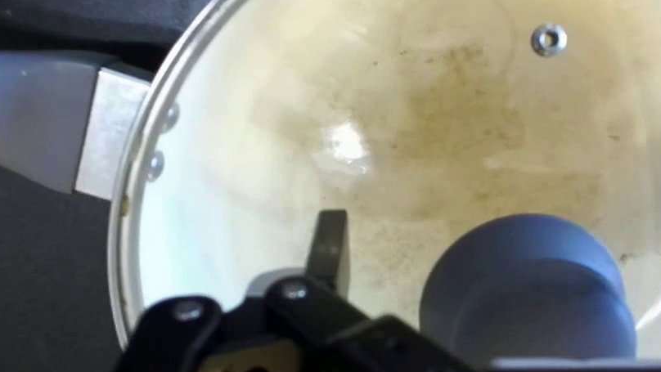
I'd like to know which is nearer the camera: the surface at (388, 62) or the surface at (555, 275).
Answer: The surface at (555, 275).
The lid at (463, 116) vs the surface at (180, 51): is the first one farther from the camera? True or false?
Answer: True.
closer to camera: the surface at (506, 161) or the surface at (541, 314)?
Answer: The surface at (541, 314).
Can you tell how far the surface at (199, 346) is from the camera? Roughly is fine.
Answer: 4 inches.
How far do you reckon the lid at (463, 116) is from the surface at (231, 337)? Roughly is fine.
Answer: 7 inches.
